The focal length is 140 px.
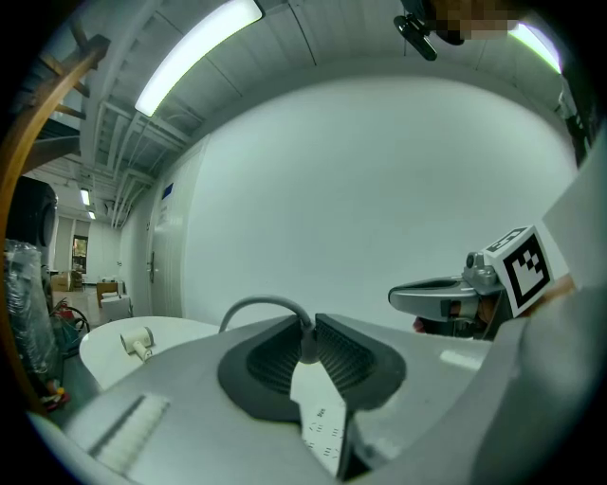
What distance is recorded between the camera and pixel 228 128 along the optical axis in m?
0.80

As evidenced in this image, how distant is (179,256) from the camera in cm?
79.6

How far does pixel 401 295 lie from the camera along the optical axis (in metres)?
0.15

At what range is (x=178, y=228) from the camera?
842mm

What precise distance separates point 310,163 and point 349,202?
232 millimetres

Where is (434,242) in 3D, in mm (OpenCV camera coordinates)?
(402, -1, 355)

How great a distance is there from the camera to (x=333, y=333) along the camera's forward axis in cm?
8.3

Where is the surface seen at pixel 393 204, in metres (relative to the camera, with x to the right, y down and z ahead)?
(0.284, -0.127, 0.412)

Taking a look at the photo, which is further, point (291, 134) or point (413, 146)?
point (291, 134)

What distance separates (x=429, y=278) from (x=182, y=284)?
1251 mm

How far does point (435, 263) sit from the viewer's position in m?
0.35

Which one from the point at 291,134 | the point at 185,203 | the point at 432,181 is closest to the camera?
the point at 432,181

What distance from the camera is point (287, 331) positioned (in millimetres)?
87

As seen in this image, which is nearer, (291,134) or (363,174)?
(363,174)

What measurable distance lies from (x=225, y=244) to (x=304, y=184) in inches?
18.27

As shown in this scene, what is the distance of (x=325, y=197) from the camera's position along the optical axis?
492 millimetres

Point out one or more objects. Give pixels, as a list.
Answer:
- cord (261,299)

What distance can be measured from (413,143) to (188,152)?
167.7cm
